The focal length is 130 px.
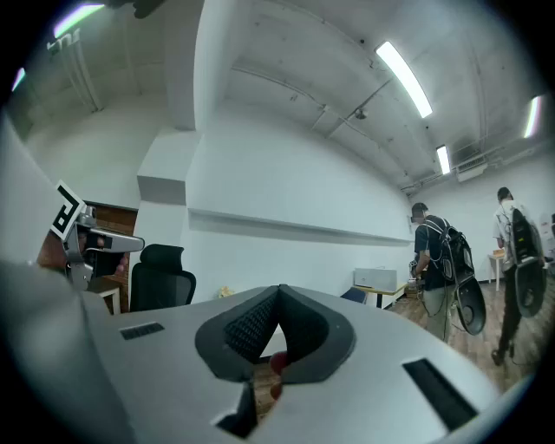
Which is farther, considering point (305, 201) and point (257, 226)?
point (305, 201)

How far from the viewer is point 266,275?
1203 millimetres

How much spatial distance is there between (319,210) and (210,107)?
1.671 metres

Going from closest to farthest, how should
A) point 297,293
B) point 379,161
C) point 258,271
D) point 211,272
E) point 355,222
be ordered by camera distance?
point 297,293 → point 211,272 → point 258,271 → point 355,222 → point 379,161

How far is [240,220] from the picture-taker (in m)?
1.224

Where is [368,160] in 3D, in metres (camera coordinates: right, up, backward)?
(1.918, 1.302, -2.318)

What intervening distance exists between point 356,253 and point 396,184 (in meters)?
2.843

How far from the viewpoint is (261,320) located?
0.083 meters

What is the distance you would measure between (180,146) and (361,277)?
241.5 centimetres

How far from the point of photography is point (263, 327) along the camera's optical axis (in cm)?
8.4

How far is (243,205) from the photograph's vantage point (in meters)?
1.101

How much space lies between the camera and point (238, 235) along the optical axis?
46.66 inches

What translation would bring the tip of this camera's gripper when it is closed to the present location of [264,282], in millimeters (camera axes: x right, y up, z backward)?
(-132, -520, -1071)

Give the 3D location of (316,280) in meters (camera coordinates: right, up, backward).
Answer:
(0.427, -0.669, -1.396)

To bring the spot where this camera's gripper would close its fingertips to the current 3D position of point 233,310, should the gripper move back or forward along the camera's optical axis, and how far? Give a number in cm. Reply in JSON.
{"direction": "back", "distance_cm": 3.5}

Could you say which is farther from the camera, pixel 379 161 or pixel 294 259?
pixel 379 161

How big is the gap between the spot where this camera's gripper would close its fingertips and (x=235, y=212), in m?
1.028

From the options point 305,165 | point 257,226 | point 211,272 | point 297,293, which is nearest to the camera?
point 297,293

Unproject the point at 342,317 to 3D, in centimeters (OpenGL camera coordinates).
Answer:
(3.6, -5.5, -6.1)

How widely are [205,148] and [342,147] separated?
2181 mm

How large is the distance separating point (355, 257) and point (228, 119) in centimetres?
247.6

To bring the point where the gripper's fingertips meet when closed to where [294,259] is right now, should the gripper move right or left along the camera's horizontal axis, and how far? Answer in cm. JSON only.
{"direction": "right", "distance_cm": 17.3}

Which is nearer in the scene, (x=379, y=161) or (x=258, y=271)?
(x=258, y=271)

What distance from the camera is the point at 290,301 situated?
9.1cm

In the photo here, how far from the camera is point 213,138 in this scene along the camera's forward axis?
112.9cm

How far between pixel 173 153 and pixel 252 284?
50.81 inches

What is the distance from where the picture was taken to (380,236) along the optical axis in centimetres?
191.0
